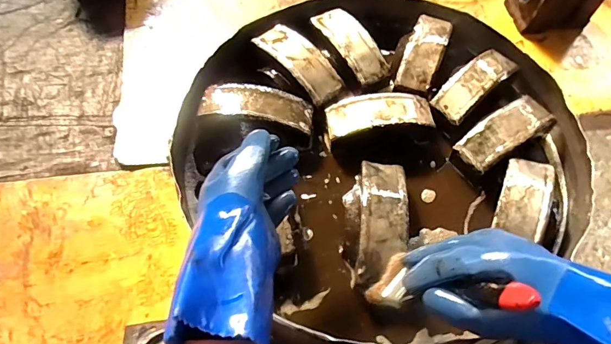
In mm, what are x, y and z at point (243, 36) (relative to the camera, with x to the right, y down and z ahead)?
(-98, -217, 676)

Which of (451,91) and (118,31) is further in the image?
(118,31)

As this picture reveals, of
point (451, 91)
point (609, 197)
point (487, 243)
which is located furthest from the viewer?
point (609, 197)

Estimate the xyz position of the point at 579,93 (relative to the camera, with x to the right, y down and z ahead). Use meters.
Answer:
(0.756, -0.218, 1.100)

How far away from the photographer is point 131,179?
3.451ft

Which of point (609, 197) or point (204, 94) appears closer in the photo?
point (204, 94)

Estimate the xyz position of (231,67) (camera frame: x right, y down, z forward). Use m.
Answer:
(-0.114, -0.163, 0.660)

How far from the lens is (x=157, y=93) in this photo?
117.9cm

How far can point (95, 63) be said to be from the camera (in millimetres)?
1264

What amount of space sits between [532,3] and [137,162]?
118.0 centimetres

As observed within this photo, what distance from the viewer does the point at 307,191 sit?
609 mm

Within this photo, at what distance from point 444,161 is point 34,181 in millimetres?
990

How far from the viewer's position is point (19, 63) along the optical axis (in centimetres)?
129.6

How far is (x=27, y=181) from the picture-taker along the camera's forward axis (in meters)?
1.08

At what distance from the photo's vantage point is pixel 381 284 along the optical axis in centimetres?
45.9

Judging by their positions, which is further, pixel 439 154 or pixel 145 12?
pixel 145 12

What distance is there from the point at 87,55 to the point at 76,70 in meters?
0.06

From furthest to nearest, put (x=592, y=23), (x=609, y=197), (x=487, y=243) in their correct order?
1. (x=592, y=23)
2. (x=609, y=197)
3. (x=487, y=243)

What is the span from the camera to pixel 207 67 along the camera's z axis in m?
0.65

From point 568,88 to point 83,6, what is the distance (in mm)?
1485

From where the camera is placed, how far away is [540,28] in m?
1.20

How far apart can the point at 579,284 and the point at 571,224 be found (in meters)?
0.28

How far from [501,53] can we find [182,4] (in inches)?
41.00
